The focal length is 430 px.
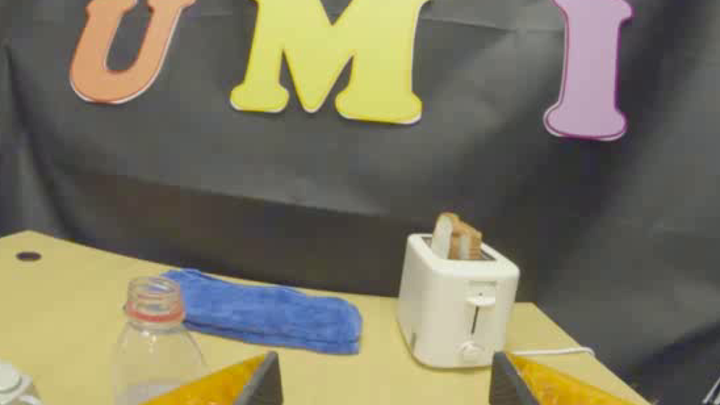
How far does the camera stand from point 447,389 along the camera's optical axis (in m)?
0.465

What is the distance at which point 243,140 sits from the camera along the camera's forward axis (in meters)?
0.771

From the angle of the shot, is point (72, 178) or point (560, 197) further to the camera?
point (72, 178)

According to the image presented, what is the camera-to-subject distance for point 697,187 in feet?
1.856

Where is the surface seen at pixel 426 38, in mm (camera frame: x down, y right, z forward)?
(-321, 112, 678)

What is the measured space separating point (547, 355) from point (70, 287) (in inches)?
31.06

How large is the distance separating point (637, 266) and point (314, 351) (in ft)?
1.852

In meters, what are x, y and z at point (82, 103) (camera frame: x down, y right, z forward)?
(-0.260, -0.695, 0.857)

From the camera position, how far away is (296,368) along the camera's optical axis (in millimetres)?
490

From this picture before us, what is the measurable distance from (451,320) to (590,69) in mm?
499

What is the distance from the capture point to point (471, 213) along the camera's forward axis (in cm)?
70.6

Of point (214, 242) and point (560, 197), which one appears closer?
point (560, 197)

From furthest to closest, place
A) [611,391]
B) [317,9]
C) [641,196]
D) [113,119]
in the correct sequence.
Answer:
[113,119] > [317,9] > [641,196] > [611,391]

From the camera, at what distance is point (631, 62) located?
1.882ft

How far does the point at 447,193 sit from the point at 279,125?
0.333 m

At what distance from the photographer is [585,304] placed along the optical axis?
26.42 inches

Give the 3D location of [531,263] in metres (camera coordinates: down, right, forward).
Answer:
(0.129, 0.305, 0.711)

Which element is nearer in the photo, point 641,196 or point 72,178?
point 641,196

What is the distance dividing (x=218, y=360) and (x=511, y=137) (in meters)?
0.578

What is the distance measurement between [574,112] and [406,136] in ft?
0.944

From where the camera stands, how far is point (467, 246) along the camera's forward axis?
1.884 ft

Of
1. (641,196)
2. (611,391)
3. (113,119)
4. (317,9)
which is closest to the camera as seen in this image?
(611,391)

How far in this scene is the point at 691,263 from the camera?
58.5 centimetres
